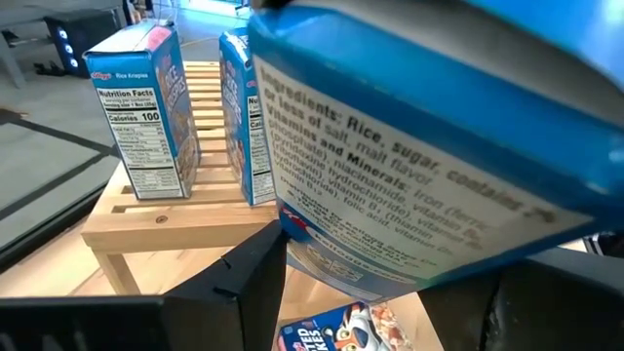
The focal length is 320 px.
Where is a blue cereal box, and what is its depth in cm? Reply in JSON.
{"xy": [135, 64], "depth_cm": 19.7}
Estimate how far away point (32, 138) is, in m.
2.018
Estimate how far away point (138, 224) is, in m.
0.250
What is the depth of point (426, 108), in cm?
4.2
